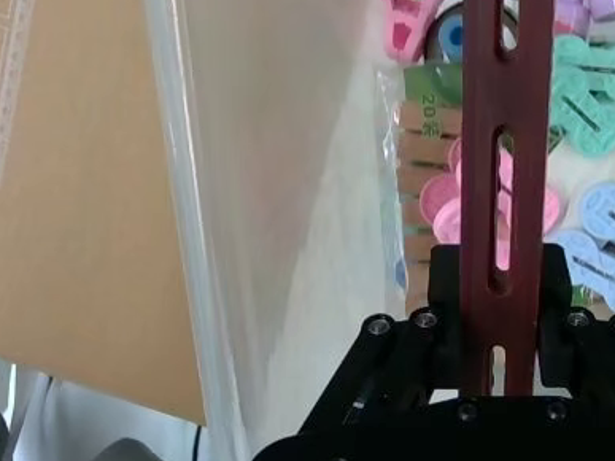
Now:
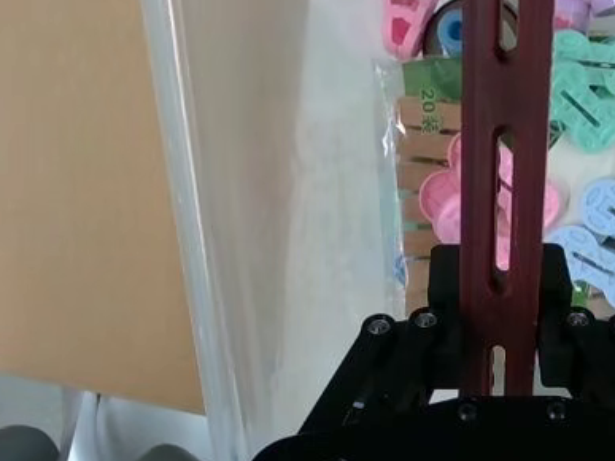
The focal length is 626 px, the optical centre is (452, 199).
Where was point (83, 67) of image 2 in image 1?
[117, 72]
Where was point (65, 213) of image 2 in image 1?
[73, 206]
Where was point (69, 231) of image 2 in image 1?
[73, 223]
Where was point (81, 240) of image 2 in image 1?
[84, 234]
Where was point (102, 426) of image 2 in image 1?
[51, 409]
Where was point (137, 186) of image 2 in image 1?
[150, 192]
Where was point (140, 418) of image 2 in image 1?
[93, 405]
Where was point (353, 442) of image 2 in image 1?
on the gripper
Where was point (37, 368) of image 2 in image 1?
[14, 350]
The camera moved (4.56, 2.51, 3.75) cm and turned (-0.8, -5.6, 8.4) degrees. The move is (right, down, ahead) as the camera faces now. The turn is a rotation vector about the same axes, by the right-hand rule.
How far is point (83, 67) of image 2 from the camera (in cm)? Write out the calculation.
Same point in image 1: (117, 72)
Lens distortion: small
Corrected for the turn = (117, 72) rotated by (0.8, 5.6, -8.4) degrees = (177, 113)
Disparity in x = 177 − 83 = 94 px
Pixels from centre = 177 − 452 = -275 px
Depth = (focal length × move right − pixels from centre × move ahead) / disparity = (626 × 4.56 − (-275) × 3.75) / 94 = (2854.56 − (-1031.25)) / 94 = 3885.81 / 94 = 41.3 cm
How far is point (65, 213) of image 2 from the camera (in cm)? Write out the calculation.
Same point in image 1: (73, 206)
Lens distortion: small
Corrected for the turn = (73, 206) rotated by (0.8, 5.6, -8.4) degrees = (156, 245)
Disparity in x = 156 − 65 = 91 px
Pixels from centre = 156 − 452 = -296 px
Depth = (focal length × move right − pixels from centre × move ahead) / disparity = (626 × 4.56 − (-296) × 3.75) / 91 = (2854.56 − (-1110)) / 91 = 3964.56 / 91 = 43.6 cm
